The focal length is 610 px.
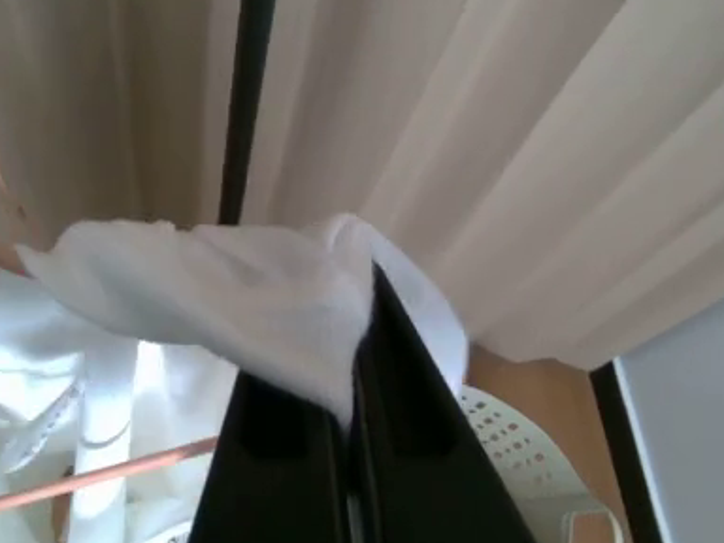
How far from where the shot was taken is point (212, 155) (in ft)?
2.404

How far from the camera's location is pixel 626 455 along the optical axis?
4.756 ft

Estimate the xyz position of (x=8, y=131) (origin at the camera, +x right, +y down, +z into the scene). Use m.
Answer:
(-0.411, -0.165, 0.663)

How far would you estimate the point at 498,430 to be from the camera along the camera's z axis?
3.824 feet

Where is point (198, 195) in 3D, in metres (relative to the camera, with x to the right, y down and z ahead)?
(-0.221, -0.103, 0.806)

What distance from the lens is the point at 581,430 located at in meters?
1.527

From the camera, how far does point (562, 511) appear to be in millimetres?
1087

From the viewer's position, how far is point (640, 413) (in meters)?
1.422

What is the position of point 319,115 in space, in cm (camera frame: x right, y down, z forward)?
(-5.1, -18.0, 71.1)

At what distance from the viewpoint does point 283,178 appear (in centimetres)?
81.7

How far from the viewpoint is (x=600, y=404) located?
1536 mm

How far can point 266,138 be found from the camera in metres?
0.741
